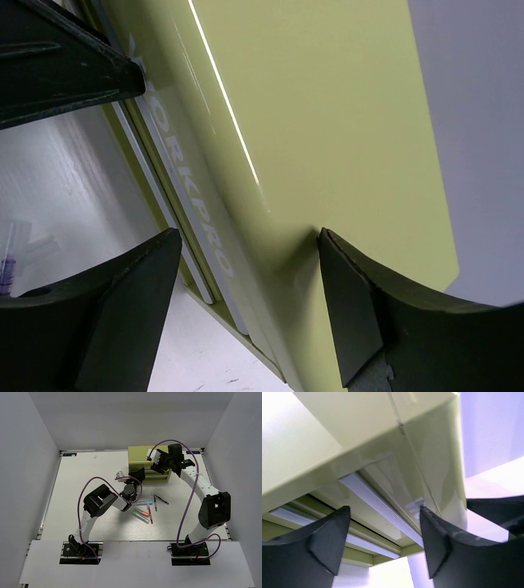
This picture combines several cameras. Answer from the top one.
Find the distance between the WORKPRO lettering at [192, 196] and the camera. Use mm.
Close to 167 mm.
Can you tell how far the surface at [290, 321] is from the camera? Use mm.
148 mm or so.
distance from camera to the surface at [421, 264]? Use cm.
Depth: 19.6 cm.
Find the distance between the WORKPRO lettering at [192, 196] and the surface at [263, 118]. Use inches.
I'd say 2.4 in.
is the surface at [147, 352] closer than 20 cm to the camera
Yes
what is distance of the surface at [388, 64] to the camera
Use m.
Roughly 0.168 m.
